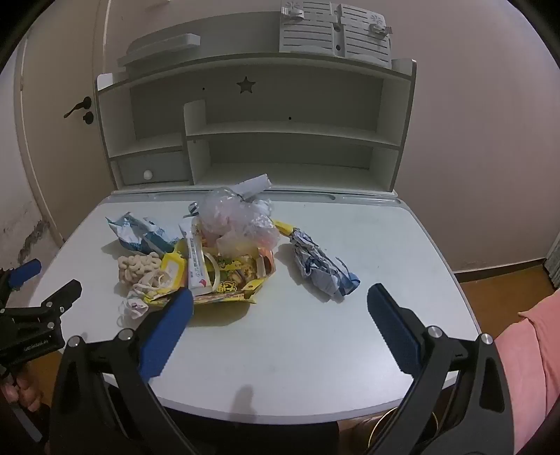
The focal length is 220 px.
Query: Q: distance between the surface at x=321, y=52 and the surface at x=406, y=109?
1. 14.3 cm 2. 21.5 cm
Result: 2. 21.5 cm
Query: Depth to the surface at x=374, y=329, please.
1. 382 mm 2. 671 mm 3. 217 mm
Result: 3. 217 mm
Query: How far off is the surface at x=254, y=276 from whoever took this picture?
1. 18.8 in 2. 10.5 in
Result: 2. 10.5 in
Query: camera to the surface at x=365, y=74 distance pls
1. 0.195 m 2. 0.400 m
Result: 2. 0.400 m
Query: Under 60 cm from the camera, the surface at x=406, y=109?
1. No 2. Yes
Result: 2. Yes
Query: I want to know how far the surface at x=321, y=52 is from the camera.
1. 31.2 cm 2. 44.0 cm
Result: 1. 31.2 cm
